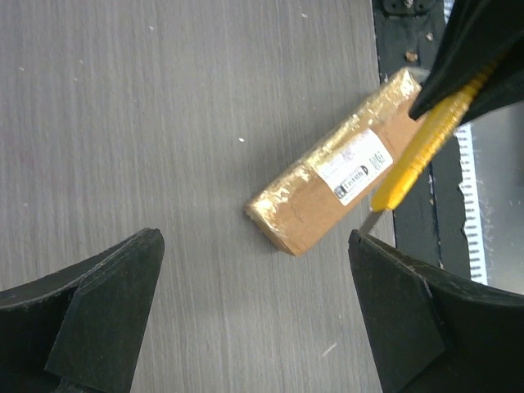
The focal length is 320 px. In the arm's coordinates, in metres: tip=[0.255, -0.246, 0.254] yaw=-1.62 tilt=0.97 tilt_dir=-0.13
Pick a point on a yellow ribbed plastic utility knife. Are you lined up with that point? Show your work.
Yellow ribbed plastic utility knife: at (446, 115)
Going straight down, the gripper lands at: (235, 231)
Offset right in the picture ≈ 0.097 m
Offset up in the picture ≈ 0.061 m
Picture right, in the arm's axes = (cos(yaw), sin(yaw)) = (cos(-1.62), sin(-1.62)) = (-0.049, -0.999)
Picture up, in the arm's axes = (-sin(yaw), cos(yaw)) = (0.999, -0.049)
Move = offset right × picture right + offset up × picture up = 0.097 × (-0.049, -0.999) + 0.061 × (0.999, -0.049) = (0.056, -0.100) m
New position = tip + move = (0.255, -0.246) + (0.056, -0.100) = (0.311, -0.346) m
Length of the move = √(0.056² + (-0.100)²) = 0.115 m
Lined up (within 0.02 m)? 0.115 ≥ 0.02, so no
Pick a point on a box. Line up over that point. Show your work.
Box: at (324, 184)
Going straight down, the gripper lands at: (235, 231)
Offset right in the picture ≈ 0.087 m
Offset up in the picture ≈ 0.047 m
Picture right, in the arm's axes = (cos(yaw), sin(yaw)) = (cos(-1.62), sin(-1.62)) = (-0.049, -0.999)
Picture up, in the arm's axes = (-sin(yaw), cos(yaw)) = (0.999, -0.049)
Move = offset right × picture right + offset up × picture up = 0.087 × (-0.049, -0.999) + 0.047 × (0.999, -0.049) = (0.043, -0.089) m
New position = tip + move = (0.255, -0.246) + (0.043, -0.089) = (0.298, -0.335) m
Length of the move = √(0.043² + (-0.089)²) = 0.099 m
Already lined up (within 0.02 m)? 0.099 ≥ 0.02, so no
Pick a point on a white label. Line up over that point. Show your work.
White label: at (354, 168)
Going straight down, the gripper lands at: (235, 231)
Offset right in the picture ≈ 0.119 m
Offset up in the picture ≈ 0.065 m
Picture right, in the arm's axes = (cos(yaw), sin(yaw)) = (cos(-1.62), sin(-1.62)) = (-0.049, -0.999)
Picture up, in the arm's axes = (-sin(yaw), cos(yaw)) = (0.999, -0.049)
Move = offset right × picture right + offset up × picture up = 0.119 × (-0.049, -0.999) + 0.065 × (0.999, -0.049) = (0.059, -0.122) m
New position = tip + move = (0.255, -0.246) + (0.059, -0.122) = (0.314, -0.368) m
Length of the move = √(0.059² + (-0.122)²) = 0.136 m
Already lined up (within 0.02 m)? 0.136 ≥ 0.02, so no
